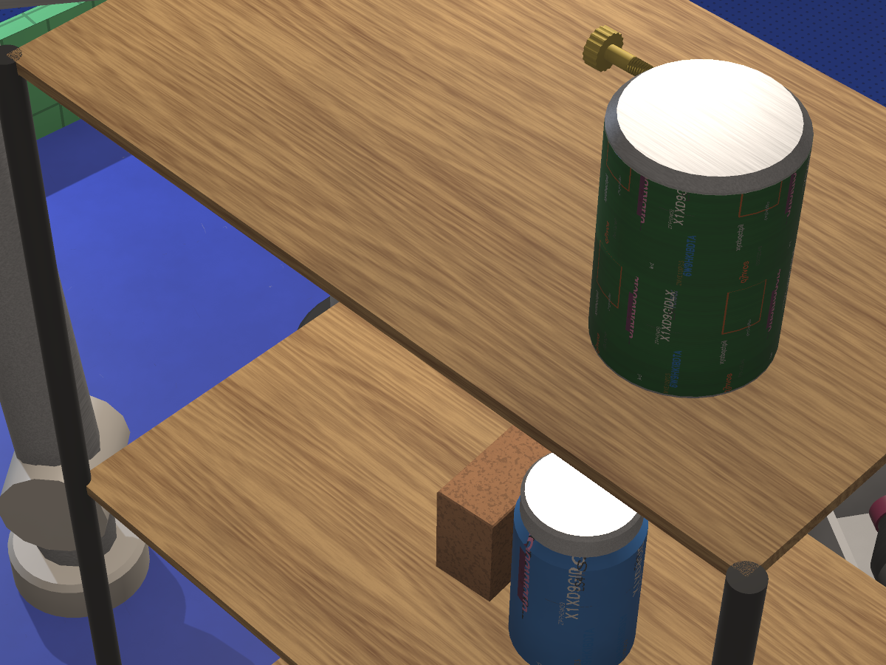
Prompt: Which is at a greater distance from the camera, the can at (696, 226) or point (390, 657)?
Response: point (390, 657)

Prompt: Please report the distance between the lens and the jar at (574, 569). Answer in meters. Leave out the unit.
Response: 0.994

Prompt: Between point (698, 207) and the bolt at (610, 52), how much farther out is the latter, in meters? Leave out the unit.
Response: 0.205

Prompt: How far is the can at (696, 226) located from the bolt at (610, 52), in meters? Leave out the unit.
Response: 0.217

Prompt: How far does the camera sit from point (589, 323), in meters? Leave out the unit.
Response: 0.817

